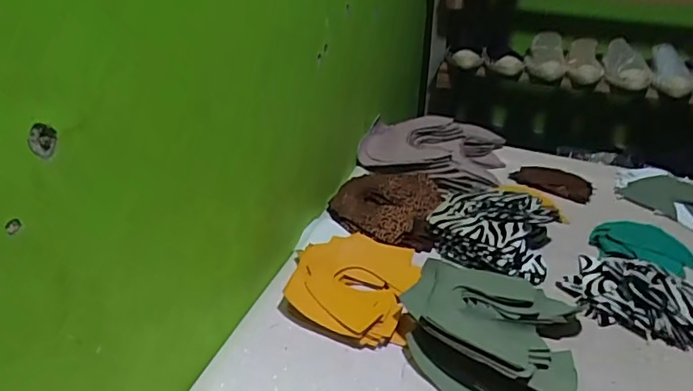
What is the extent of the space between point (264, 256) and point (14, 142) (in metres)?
0.385

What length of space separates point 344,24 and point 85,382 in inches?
25.45

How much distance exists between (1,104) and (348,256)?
0.508 metres

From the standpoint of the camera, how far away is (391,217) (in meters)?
0.836

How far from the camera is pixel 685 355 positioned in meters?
0.671

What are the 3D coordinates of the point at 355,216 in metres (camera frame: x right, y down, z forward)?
(0.014, 0.032, 0.843)

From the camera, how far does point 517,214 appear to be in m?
0.824

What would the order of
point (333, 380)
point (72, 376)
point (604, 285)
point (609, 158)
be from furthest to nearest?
1. point (609, 158)
2. point (604, 285)
3. point (333, 380)
4. point (72, 376)

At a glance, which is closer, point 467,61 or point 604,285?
point 604,285

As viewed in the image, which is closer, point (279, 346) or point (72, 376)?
point (72, 376)

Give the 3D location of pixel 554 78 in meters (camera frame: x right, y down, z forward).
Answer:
(0.476, -0.269, 1.242)

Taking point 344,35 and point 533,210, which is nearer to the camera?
point 533,210

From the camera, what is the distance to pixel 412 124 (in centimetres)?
104.9

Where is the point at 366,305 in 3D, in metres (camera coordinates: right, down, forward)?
(0.026, 0.142, 0.700)

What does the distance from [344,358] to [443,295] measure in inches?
5.58

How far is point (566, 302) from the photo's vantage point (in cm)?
72.5

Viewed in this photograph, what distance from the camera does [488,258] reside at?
76.7 centimetres

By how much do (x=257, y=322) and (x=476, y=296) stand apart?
27.6 cm

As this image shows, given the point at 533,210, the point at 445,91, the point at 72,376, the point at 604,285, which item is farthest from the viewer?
the point at 445,91

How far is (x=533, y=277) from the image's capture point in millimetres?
766

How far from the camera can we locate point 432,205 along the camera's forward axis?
91.6cm

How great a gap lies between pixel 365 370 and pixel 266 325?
0.138 metres

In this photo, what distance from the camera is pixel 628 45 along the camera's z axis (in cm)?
118.4
